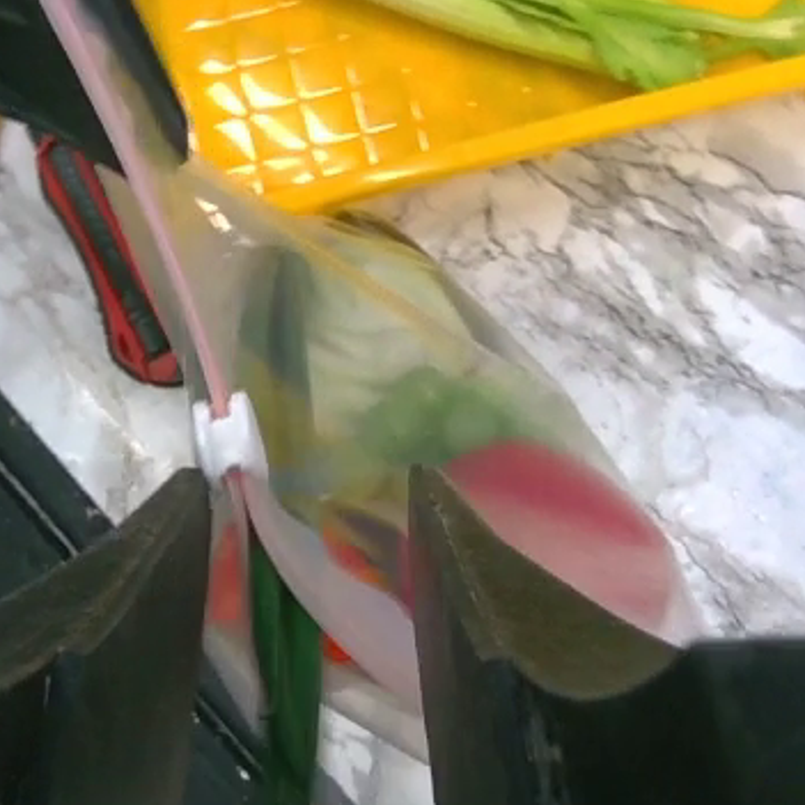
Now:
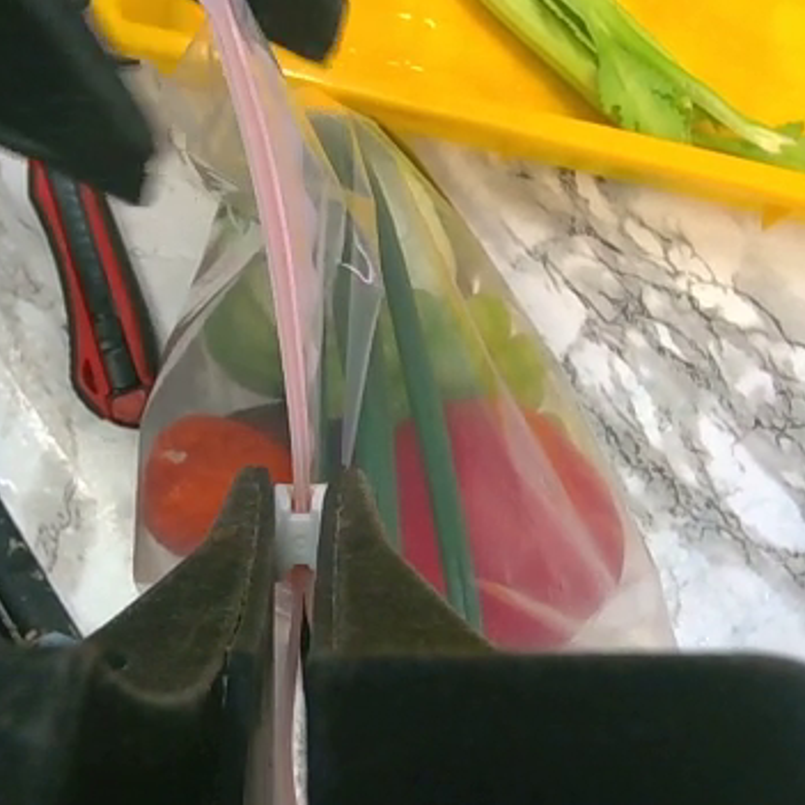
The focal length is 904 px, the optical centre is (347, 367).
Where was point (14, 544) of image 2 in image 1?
[91, 512]
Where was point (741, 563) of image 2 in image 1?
[761, 410]
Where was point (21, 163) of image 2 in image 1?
[32, 170]
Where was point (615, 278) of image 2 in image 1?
[593, 164]
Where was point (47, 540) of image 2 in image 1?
[116, 501]
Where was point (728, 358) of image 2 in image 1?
[715, 219]
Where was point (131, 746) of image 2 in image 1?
on the gripper
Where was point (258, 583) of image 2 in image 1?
on the gripper
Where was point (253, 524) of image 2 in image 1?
on the gripper
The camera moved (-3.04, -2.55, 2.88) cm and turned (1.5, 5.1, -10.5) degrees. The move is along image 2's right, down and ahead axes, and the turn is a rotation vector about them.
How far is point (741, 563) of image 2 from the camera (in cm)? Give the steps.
Same point in image 1: (761, 410)
Lens distortion: small
Without the rotation = (761, 410) rotated by (-1.5, -5.1, 10.5) degrees = (652, 497)
Shift in x = 652 - 741 = -89 px
Pixels from centre = 652 - 347 = 305 px
Depth = (focal length * move right - pixels from centre * move ahead) / shift = (904 * (-3.04) - 305 * 2.88) / (-89) = (-2748.16 - 878.4) / (-89) = -3626.56 / (-89) = 40.7 cm
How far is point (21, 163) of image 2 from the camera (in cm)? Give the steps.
Same point in image 1: (32, 170)
Lens distortion: small
Without the rotation = (32, 170) rotated by (-1.5, -5.1, 10.5) degrees = (-18, 125)
Shift in x = -18 - 21 = -39 px
Pixels from centre = -18 - 347 = -365 px
Depth = (focal length * move right - pixels from centre * move ahead) / shift = (904 * (-3.04) - (-365) * 2.88) / (-39) = (-2748.16 - (-1051.2)) / (-39) = -1696.96 / (-39) = 43.5 cm
